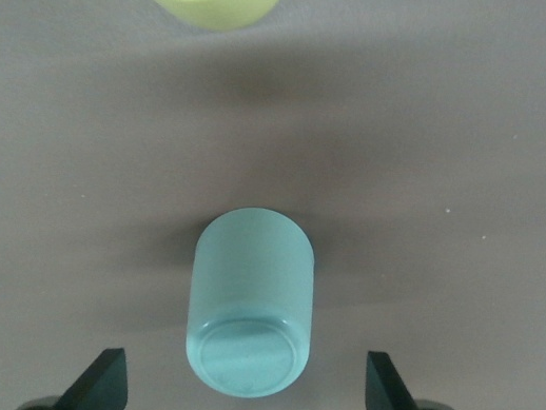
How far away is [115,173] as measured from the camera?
0.235 meters

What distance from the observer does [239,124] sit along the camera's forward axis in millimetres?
224

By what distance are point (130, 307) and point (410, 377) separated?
0.209 metres

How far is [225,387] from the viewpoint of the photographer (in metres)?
0.189

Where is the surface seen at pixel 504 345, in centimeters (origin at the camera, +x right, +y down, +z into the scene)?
(16.7, 10.1, 28.9)

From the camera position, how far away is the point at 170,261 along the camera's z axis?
258 mm

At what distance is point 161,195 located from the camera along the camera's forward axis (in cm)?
24.0

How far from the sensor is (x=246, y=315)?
17.5 cm

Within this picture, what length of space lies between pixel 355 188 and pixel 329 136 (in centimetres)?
3.5

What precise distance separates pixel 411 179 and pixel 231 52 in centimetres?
12.4

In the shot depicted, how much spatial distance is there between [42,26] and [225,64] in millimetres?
91

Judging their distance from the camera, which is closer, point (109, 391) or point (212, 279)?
point (109, 391)

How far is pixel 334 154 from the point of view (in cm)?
23.1

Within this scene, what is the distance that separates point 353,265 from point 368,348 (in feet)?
0.235

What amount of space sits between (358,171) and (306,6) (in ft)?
0.300

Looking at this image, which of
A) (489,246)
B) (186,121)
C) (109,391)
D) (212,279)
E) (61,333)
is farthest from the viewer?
(61,333)

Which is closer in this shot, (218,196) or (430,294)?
(218,196)

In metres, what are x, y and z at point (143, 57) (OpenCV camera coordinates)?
(-0.066, -0.076, 0.210)

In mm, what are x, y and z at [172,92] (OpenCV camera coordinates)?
(-53, -60, 217)

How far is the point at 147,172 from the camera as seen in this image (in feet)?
0.770

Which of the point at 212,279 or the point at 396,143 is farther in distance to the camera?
the point at 396,143

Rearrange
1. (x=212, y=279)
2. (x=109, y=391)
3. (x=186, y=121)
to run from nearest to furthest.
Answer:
1. (x=109, y=391)
2. (x=212, y=279)
3. (x=186, y=121)

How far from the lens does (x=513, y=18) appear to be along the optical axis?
0.204m
